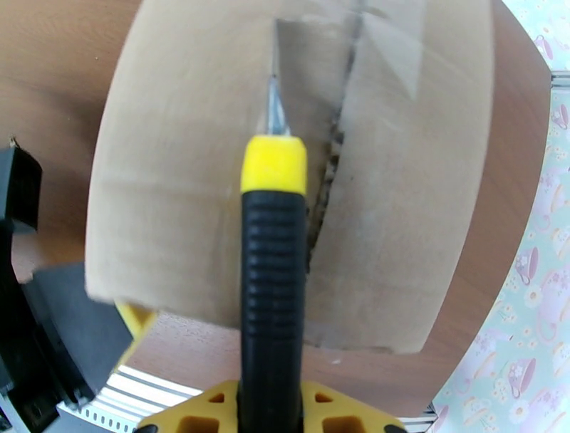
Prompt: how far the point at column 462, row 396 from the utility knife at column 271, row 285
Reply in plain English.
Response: Around 53.3 centimeters.

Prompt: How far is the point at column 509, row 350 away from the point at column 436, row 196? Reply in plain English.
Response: The distance is about 46.5 centimeters.

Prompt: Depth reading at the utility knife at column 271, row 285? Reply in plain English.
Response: That's 6.0 centimeters.

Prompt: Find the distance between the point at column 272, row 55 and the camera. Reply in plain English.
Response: It's about 6.6 centimeters away.

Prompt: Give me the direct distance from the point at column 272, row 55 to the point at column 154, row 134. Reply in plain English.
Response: Roughly 3.7 centimeters in a straight line.

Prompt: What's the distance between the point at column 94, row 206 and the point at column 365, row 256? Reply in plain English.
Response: Somewhere around 8.0 centimeters.

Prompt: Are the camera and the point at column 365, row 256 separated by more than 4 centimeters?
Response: Yes.

